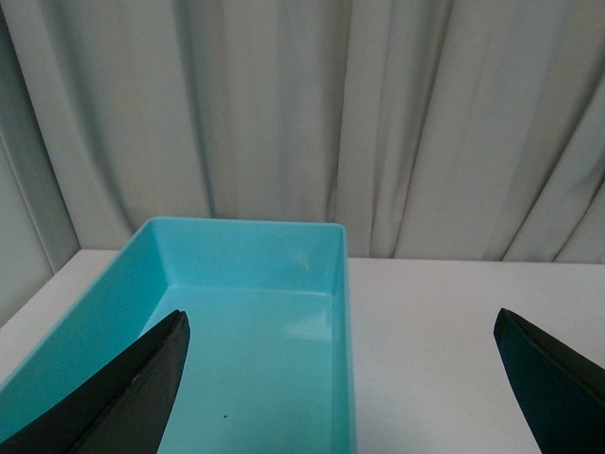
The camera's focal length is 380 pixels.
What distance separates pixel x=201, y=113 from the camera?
456 mm

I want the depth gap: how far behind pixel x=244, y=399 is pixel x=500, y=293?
152 mm

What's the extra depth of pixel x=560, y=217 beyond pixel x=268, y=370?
132 mm

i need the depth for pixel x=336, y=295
444 mm

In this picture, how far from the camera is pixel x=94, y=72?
434 mm

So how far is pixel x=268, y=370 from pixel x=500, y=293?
332 mm

